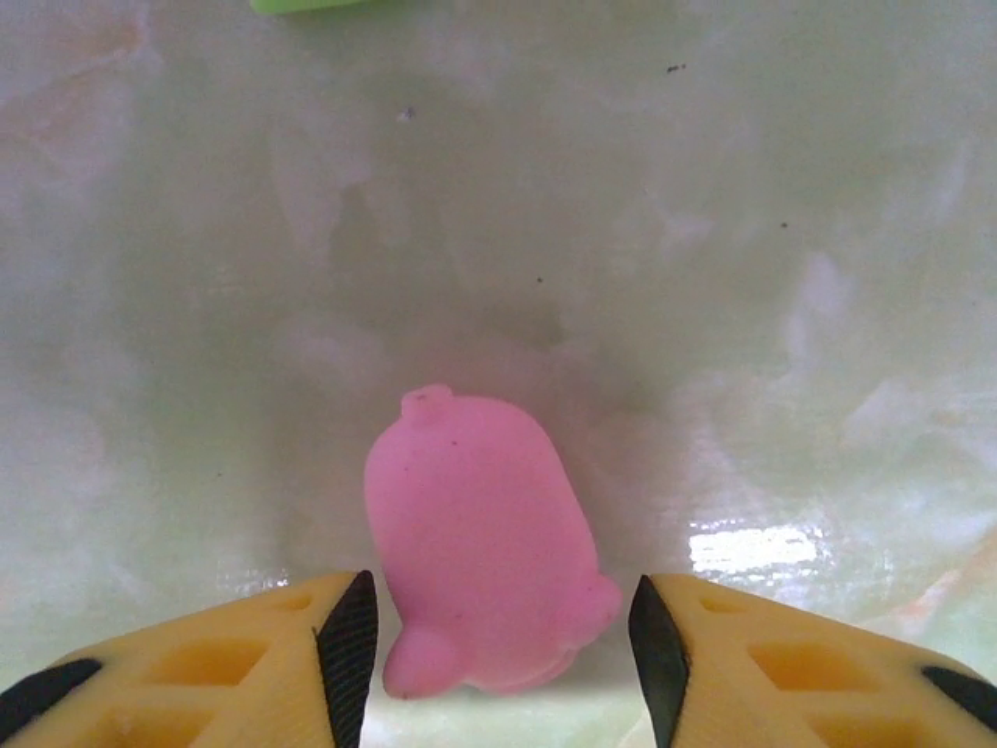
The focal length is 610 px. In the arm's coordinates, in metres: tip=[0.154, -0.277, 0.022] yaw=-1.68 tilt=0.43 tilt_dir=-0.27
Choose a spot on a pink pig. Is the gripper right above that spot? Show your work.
Pink pig: at (483, 536)
Going straight down, the gripper lands at: (505, 564)
Offset right in the picture ≈ -0.004 m
Offset up in the picture ≈ 0.010 m
Picture right, in the arm's axes = (cos(yaw), sin(yaw)) = (cos(-1.68), sin(-1.68)) = (-0.109, -0.994)
Picture up, in the arm's axes = (-sin(yaw), cos(yaw)) = (0.994, -0.109)
Move = offset right × picture right + offset up × picture up = -0.004 × (-0.109, -0.994) + 0.010 × (0.994, -0.109) = (0.010, 0.003) m
Goal = tip + move = (0.154, -0.277) + (0.010, 0.003) = (0.164, -0.274) m
Length of the move = √(0.010² + 0.003²) = 0.010 m
Lined up (within 0.02 m)? 0.010 < 0.02, so yes
